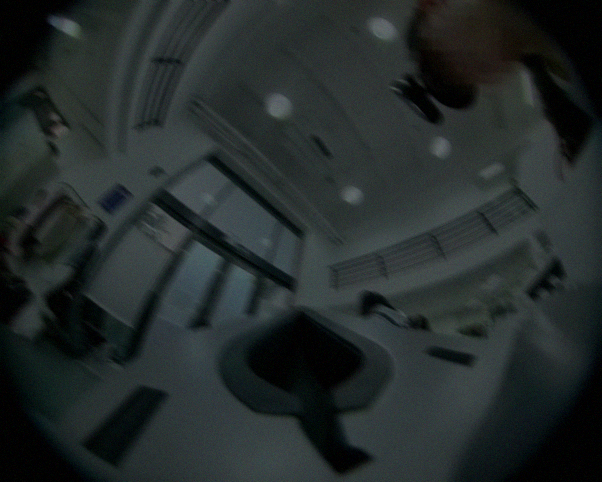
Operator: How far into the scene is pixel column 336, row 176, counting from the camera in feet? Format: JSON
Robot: {"answer_ft": 14.3}
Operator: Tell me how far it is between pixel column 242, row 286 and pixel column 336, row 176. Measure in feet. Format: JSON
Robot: {"answer_ft": 13.6}
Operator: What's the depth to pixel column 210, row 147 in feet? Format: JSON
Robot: {"answer_ft": 8.5}
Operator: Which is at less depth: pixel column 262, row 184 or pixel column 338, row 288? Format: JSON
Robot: {"answer": "pixel column 262, row 184"}
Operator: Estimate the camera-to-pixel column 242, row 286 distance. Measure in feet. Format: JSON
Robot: {"answer_ft": 8.3}
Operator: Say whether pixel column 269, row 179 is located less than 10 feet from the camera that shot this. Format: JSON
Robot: {"answer": false}
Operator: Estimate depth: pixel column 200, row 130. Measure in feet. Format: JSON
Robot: {"answer_ft": 8.1}
